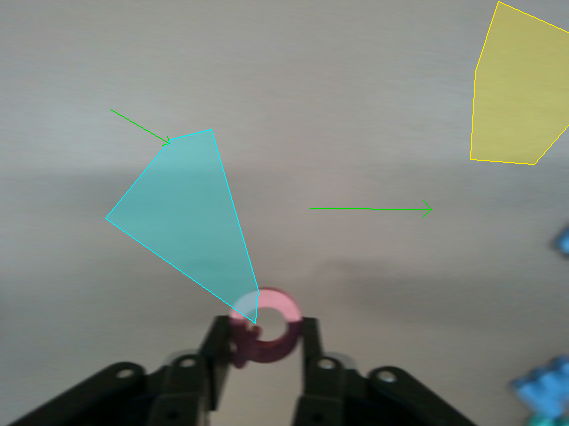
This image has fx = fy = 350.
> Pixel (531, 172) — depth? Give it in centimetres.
21.1 cm.
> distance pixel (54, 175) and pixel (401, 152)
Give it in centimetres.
23.9 cm.
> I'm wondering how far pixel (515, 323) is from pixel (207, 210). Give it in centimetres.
22.2 cm.
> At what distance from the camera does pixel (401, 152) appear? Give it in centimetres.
21.7 cm.
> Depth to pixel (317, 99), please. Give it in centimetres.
21.5 cm.
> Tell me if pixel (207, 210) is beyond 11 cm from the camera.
Yes.
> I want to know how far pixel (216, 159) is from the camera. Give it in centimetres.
22.8 cm.
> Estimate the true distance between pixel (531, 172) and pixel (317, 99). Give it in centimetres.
14.0 cm.
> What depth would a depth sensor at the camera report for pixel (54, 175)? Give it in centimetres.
24.2 cm.
